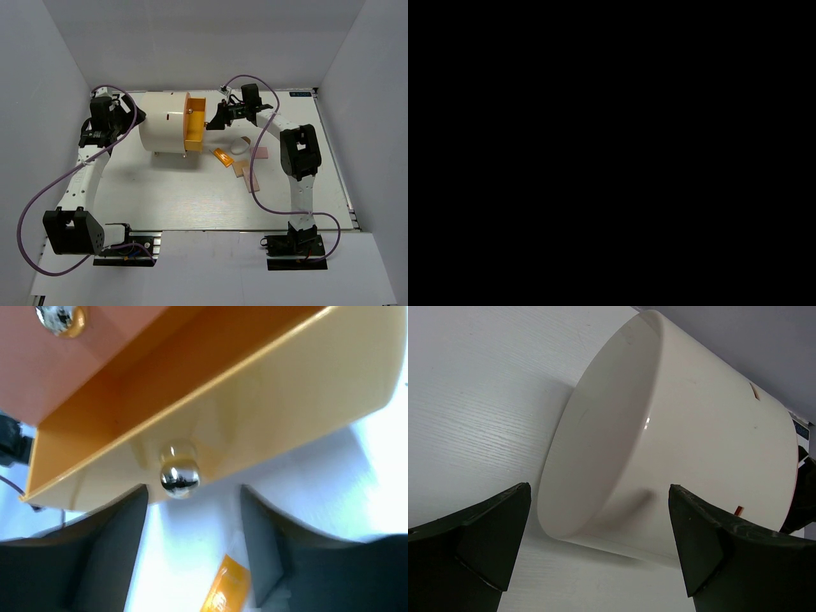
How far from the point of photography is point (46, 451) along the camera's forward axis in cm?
19.1

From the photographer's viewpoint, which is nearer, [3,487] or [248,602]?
[248,602]

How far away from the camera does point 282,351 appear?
0.085 m

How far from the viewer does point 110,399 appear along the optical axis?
0.274 meters

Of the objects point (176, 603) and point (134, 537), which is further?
point (176, 603)

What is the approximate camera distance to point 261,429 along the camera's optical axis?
126 millimetres

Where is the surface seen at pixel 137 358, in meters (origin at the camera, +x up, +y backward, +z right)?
(0.116, -0.276, -0.074)

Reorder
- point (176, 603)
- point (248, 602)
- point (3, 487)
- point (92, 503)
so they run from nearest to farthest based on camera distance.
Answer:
point (92, 503), point (248, 602), point (176, 603), point (3, 487)

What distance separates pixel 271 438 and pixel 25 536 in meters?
0.616

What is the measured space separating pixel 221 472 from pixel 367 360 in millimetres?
99

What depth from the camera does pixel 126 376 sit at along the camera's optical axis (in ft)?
0.942

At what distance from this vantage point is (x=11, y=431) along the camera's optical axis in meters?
0.479

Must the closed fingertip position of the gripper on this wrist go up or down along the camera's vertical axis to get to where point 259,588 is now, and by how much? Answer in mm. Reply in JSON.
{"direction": "down", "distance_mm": 38}

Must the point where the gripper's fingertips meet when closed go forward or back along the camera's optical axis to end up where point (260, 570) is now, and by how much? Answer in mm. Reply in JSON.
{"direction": "back", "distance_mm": 44}

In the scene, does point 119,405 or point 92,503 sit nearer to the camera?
point 92,503

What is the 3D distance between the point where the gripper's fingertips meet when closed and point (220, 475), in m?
0.030

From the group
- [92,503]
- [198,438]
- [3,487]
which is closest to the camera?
[198,438]

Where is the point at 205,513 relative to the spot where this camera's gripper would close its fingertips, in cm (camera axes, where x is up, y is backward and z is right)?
(-4.2, -13.9, 0.7)

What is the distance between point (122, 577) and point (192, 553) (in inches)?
7.26

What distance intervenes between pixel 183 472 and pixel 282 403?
0.060 metres

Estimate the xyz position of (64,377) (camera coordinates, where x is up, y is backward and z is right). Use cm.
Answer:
(5.4, -15.7, -8.9)

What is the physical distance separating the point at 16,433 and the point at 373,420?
588mm

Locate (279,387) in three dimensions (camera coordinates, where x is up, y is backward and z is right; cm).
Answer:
(3.1, -10.0, 3.0)

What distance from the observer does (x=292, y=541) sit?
0.227 feet

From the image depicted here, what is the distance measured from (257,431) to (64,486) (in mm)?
115

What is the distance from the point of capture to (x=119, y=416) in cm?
27.3

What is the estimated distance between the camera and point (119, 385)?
11.48 inches
